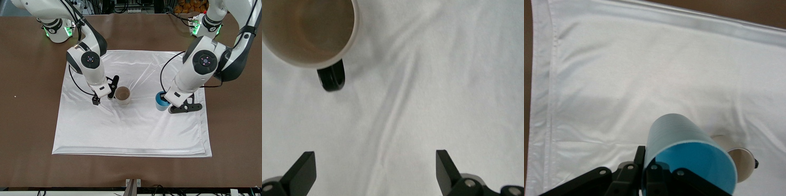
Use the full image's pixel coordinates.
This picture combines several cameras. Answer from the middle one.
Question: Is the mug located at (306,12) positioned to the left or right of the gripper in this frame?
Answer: left

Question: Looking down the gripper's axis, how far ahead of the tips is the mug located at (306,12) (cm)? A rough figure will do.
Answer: 11 cm

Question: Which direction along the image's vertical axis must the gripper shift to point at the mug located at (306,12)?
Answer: up

